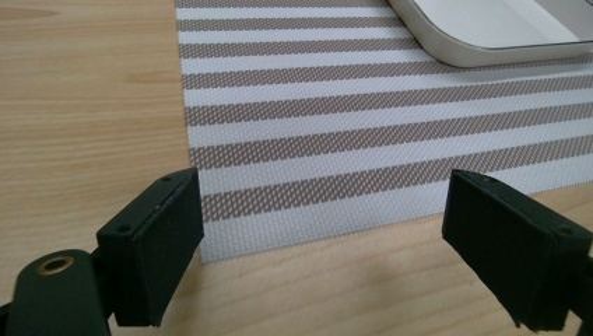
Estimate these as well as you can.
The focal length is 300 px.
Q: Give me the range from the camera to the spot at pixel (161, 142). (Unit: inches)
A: 5.1 in
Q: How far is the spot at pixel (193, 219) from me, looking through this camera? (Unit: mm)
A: 87 mm
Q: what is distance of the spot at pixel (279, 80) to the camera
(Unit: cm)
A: 15.9 cm
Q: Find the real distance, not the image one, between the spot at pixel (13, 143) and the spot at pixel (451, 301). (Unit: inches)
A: 7.1 in
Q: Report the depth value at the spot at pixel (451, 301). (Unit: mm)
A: 113 mm
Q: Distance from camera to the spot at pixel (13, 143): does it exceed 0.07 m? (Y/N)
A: Y
